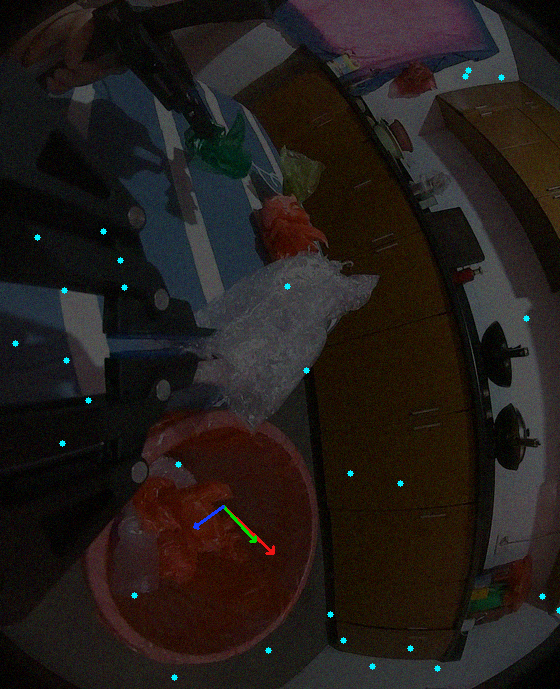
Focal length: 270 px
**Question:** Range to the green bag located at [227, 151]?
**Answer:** Roughly 18.6 cm

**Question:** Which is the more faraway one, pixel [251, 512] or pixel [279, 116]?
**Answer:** Pixel [279, 116]

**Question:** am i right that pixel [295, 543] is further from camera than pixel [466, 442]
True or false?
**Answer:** False

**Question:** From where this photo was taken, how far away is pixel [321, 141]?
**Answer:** Roughly 120.8 cm

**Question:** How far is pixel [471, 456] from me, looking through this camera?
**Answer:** Roughly 71.5 cm

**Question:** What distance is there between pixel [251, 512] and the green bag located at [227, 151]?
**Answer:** Roughly 43.0 cm

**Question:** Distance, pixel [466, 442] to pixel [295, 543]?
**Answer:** Roughly 82.4 cm

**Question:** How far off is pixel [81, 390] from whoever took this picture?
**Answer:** Roughly 13.1 cm

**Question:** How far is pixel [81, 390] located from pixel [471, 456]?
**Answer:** Roughly 109.2 cm

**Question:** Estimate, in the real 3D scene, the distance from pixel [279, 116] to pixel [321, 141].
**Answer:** Roughly 29.2 cm

